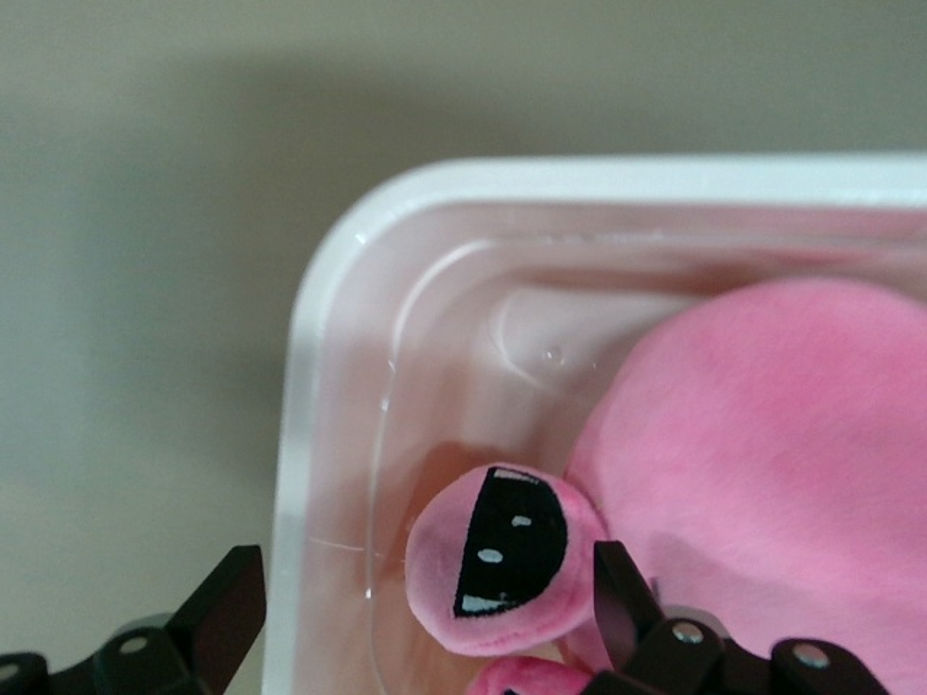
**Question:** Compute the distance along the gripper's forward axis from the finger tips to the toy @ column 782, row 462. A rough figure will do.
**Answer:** 2 centimetres

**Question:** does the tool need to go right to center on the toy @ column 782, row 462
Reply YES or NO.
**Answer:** YES

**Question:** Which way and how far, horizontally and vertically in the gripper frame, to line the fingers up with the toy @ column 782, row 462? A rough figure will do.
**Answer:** right 11 centimetres, up 2 centimetres

